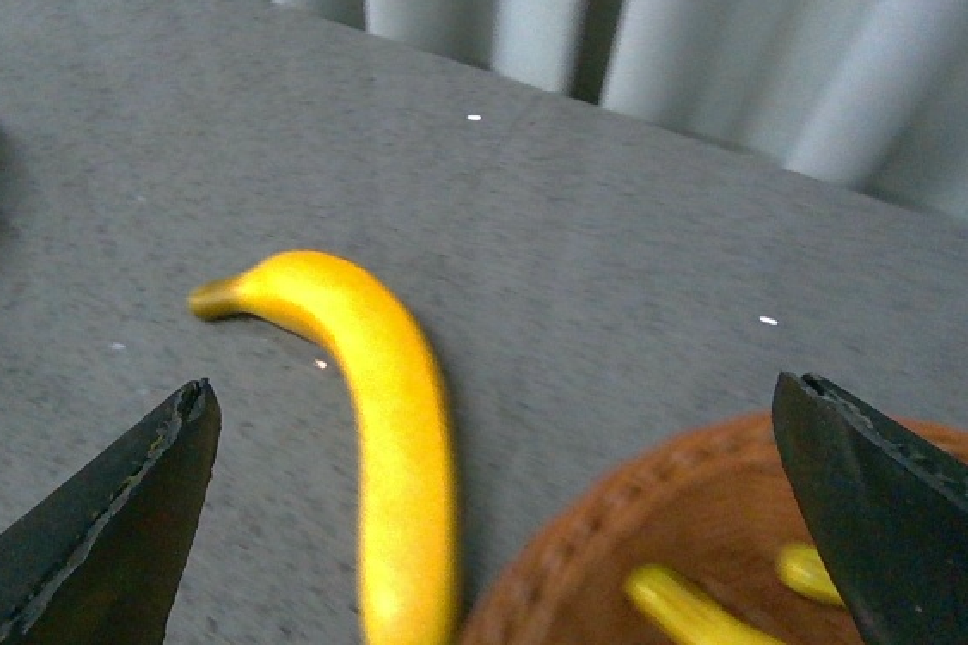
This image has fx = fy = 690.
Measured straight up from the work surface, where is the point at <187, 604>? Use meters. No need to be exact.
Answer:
About 0.00 m
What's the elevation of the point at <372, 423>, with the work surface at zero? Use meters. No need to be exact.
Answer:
About 0.04 m
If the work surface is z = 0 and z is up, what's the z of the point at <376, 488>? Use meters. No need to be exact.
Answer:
About 0.03 m
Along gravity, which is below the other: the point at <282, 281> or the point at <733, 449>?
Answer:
The point at <282, 281>
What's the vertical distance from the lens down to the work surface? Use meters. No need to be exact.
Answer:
About 0.26 m
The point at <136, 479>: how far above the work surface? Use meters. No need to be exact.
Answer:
About 0.19 m
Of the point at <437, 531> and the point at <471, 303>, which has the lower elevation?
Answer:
The point at <471, 303>
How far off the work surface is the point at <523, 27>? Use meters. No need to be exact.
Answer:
About 0.03 m
